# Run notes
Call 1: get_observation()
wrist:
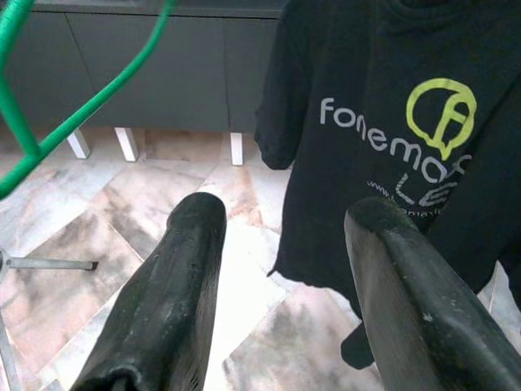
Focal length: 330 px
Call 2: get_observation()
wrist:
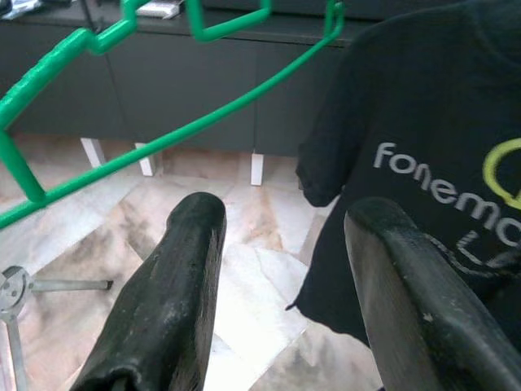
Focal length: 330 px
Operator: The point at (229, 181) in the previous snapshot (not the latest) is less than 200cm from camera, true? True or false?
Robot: true
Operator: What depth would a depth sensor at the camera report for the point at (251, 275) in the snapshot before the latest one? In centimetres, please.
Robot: 93.6cm
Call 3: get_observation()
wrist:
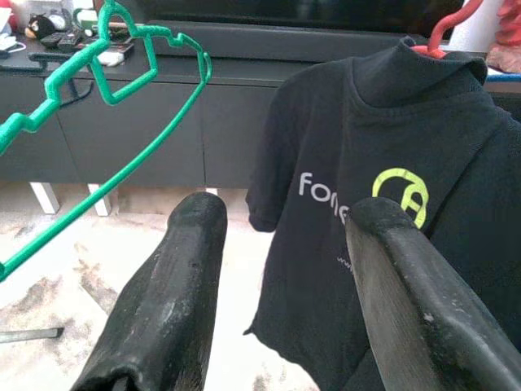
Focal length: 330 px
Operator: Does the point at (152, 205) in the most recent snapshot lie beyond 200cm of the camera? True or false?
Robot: false
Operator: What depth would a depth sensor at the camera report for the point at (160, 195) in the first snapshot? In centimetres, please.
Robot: 115.0cm
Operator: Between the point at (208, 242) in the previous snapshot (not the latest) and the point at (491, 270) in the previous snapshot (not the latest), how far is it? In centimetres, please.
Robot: 36.2cm
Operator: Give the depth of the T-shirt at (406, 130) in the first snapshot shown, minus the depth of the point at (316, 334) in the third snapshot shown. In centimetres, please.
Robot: -19.8cm
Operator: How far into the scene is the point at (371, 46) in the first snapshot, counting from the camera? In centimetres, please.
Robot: 33.4cm
